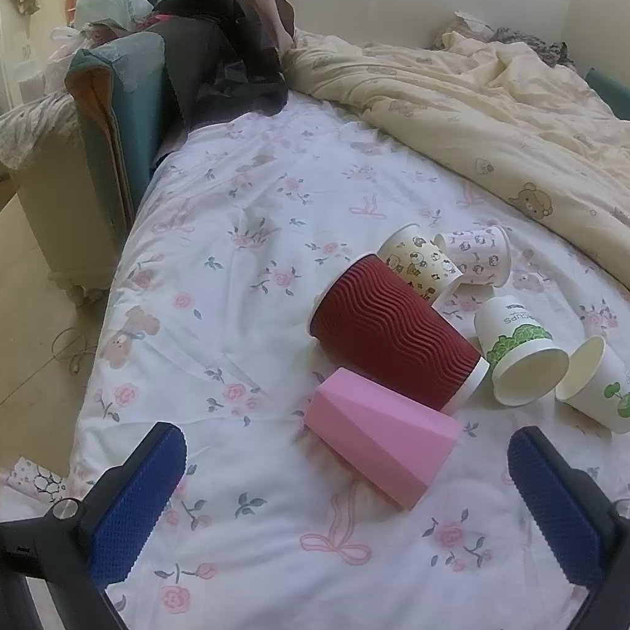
Question: Does the pink cup at pixel (x=384, y=436) measure narrower than 100 mm? Return a boolean.
Answer: true

Question: the spot where the red cup at pixel (x=396, y=333) is: what camera-relative move (left/right, up/down, forward/back) gets the pink cup at pixel (x=384, y=436) there?
Answer: right by 13 mm; up by 62 mm; forward by 47 mm

